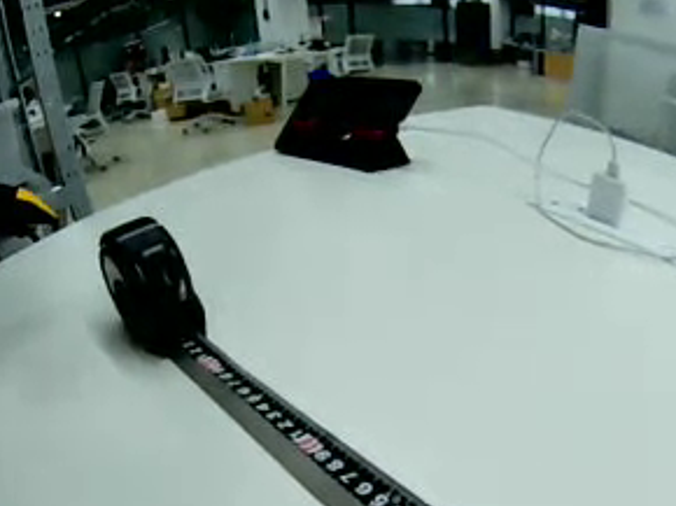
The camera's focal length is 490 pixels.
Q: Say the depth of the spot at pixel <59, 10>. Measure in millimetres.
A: About 4563 millimetres from the camera.
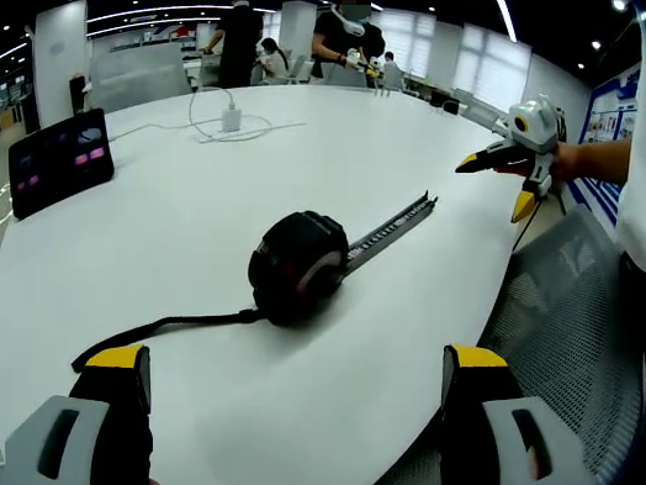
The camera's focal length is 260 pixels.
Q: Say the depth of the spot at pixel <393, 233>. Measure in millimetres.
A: About 329 millimetres from the camera.
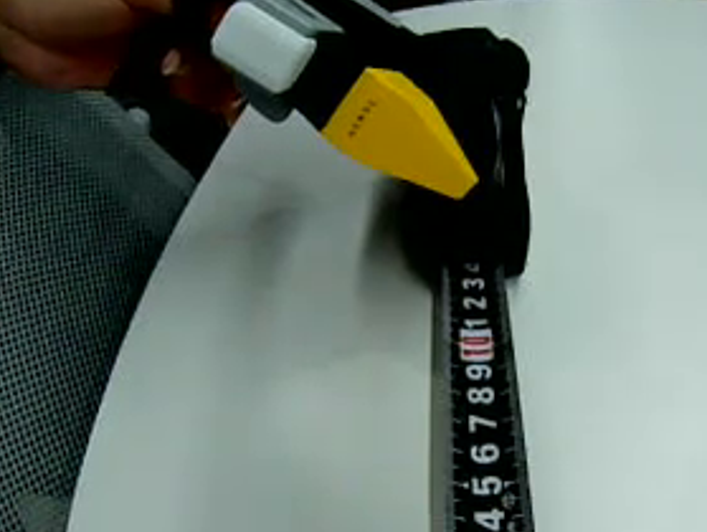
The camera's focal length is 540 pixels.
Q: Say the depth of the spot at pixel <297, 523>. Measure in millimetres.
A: About 157 millimetres from the camera.
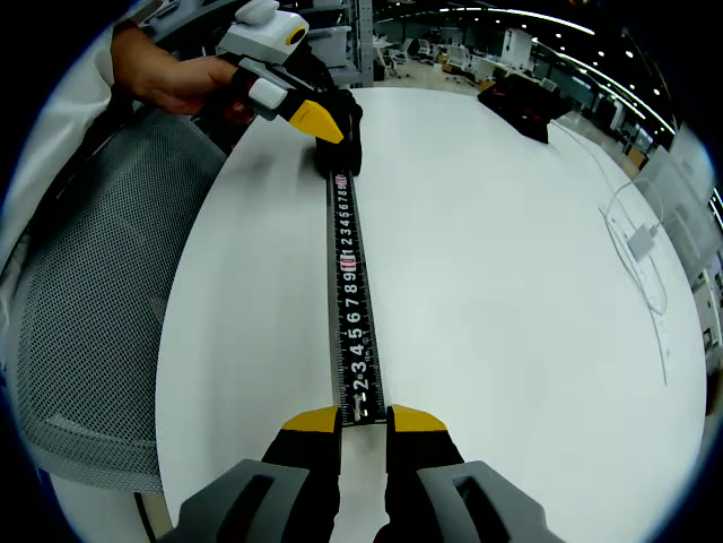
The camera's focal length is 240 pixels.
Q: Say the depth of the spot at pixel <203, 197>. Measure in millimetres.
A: About 261 millimetres from the camera.
